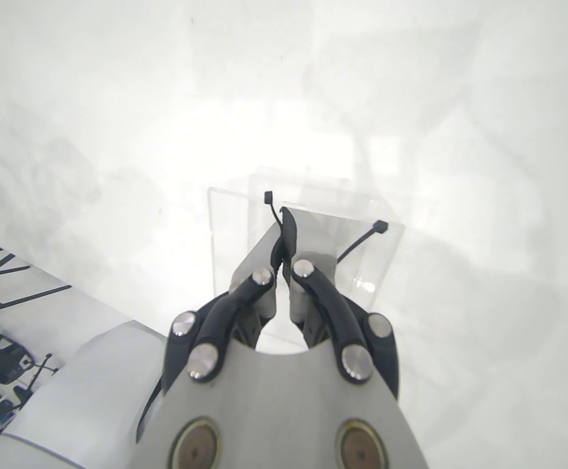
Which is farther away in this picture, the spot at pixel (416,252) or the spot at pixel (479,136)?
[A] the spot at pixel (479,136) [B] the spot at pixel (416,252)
[B] the spot at pixel (416,252)
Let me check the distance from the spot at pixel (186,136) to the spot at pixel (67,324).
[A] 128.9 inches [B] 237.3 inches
[A] 128.9 inches
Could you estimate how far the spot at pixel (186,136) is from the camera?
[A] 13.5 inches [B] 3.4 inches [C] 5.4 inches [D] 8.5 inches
[C] 5.4 inches
